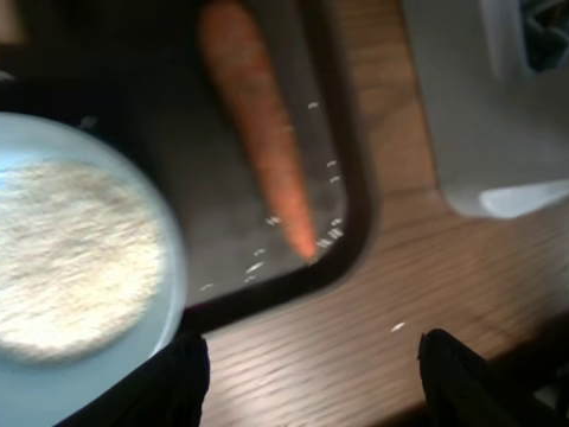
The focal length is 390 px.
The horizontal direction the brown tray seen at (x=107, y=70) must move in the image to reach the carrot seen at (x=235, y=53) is right.
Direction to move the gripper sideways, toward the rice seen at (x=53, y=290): left.
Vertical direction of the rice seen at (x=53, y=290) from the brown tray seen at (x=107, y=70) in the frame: down
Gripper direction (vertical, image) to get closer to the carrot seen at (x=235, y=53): up.
